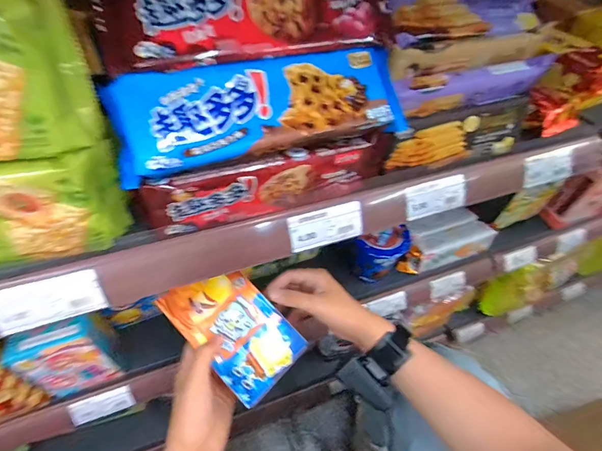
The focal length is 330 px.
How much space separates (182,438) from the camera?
0.31 meters

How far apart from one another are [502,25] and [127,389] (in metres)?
0.70

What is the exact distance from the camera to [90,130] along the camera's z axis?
0.23 m

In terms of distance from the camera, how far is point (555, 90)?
1.229ft

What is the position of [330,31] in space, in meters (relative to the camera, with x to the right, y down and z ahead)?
(0.024, -0.155, 0.268)

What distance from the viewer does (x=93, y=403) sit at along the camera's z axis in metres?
0.49

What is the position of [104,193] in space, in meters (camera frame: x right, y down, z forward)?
(-0.155, -0.026, 0.265)

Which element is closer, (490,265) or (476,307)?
(490,265)

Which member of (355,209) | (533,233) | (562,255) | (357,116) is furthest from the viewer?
(562,255)

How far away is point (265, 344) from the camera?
37.0 centimetres

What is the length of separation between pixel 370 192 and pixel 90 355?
41.4 centimetres

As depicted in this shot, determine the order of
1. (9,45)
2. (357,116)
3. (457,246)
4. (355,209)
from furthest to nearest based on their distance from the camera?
(457,246), (355,209), (357,116), (9,45)

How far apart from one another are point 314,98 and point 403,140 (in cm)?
11.0

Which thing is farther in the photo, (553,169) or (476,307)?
(476,307)

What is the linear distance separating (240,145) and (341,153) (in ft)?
0.29

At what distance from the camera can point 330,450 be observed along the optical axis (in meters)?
0.81

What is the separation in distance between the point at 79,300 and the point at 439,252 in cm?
57.2

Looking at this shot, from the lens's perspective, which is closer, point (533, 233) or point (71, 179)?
point (71, 179)

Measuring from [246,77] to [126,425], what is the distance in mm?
914

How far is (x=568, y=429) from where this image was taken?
852 millimetres

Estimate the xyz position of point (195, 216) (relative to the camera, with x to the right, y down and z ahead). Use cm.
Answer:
(-9.2, -0.8, 29.0)

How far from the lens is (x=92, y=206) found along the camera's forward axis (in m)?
0.25

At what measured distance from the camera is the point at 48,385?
0.45 meters
